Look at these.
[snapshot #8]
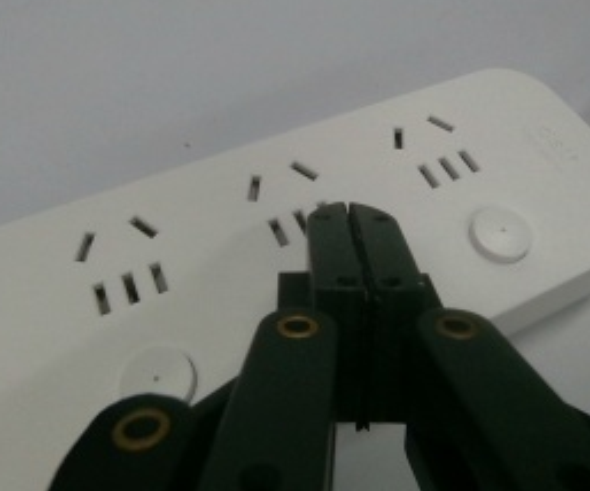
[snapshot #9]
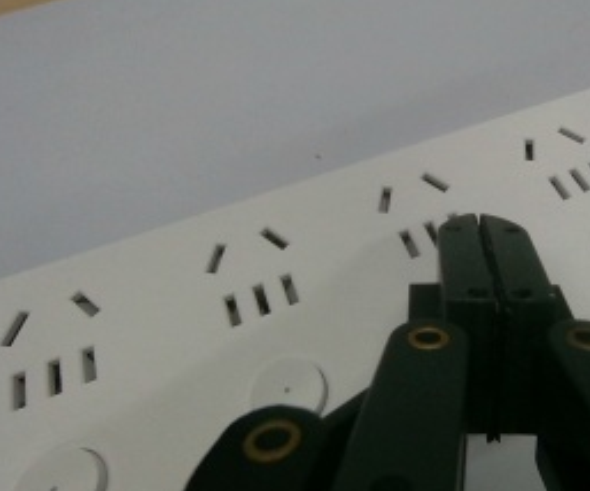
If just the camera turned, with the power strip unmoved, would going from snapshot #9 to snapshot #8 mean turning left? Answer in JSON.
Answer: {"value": "no"}
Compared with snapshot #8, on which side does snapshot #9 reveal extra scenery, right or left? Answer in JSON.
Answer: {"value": "left"}
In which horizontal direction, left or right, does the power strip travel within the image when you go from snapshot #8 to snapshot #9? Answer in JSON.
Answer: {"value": "right"}
